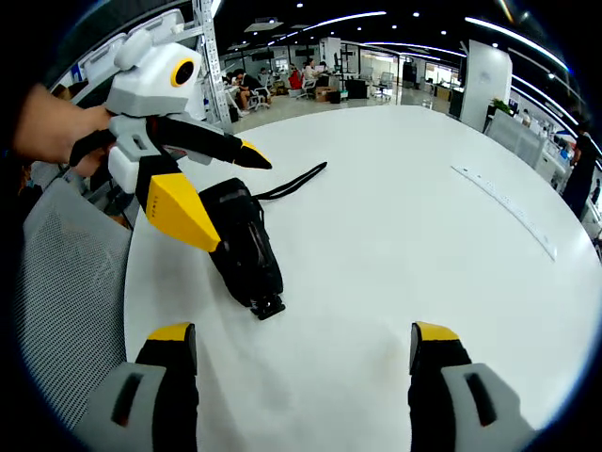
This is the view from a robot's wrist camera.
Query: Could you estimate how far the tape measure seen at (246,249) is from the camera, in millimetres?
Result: I'd say 132 mm.
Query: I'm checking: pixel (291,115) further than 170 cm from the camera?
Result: Yes
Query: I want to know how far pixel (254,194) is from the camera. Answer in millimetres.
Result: It's 272 mm away.
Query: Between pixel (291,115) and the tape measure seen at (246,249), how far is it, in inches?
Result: The distance is about 137.5 in.
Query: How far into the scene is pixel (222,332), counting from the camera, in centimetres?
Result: It's 14.5 cm away.
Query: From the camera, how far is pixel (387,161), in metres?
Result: The depth is 0.310 m.
